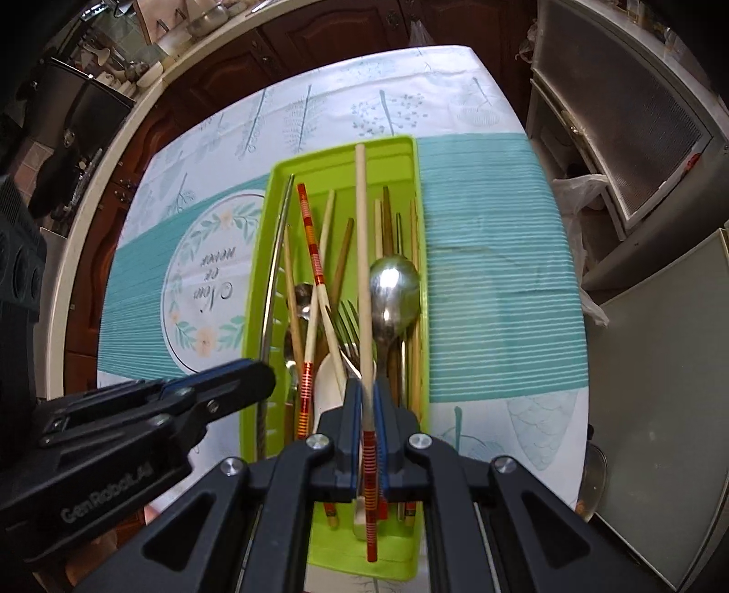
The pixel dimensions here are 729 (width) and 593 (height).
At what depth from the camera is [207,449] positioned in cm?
21.8

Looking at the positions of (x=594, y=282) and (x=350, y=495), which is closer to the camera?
(x=350, y=495)

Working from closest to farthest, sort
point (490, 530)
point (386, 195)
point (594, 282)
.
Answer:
point (490, 530) → point (386, 195) → point (594, 282)

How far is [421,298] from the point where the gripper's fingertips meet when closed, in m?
0.06

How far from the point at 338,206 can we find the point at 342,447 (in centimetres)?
20.0

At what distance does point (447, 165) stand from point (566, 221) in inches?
19.87

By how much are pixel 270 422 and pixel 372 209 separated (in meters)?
0.18

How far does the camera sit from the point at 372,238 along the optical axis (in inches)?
8.30

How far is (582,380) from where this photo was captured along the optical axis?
148mm

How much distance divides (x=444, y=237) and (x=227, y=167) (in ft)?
0.97

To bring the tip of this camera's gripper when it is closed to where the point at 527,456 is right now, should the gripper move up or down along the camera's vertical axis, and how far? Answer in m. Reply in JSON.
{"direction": "down", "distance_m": 0.060}

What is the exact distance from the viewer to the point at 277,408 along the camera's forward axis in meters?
0.19

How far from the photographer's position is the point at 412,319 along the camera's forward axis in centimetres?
17.1

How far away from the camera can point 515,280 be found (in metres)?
0.18

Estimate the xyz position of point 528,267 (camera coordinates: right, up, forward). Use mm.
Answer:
(118, 34, 176)

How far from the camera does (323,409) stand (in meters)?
0.18

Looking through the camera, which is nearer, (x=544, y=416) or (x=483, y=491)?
(x=483, y=491)

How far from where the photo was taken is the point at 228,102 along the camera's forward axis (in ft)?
2.06

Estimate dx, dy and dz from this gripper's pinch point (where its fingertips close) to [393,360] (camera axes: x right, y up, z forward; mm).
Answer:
(17, 7, 51)

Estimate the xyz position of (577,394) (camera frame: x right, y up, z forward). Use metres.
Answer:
(0.148, -0.056, 0.147)

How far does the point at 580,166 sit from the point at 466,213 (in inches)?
28.00

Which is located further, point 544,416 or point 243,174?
point 243,174

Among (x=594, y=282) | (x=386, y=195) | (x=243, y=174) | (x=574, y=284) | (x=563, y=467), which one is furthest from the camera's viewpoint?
(x=594, y=282)

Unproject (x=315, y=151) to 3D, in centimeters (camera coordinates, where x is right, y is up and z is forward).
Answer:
(-3.9, 12.8, 19.0)

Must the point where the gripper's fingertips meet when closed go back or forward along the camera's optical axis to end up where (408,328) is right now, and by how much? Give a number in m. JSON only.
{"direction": "forward", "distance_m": 0.054}

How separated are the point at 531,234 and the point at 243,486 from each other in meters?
0.23

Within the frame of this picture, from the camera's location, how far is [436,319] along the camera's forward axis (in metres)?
0.19
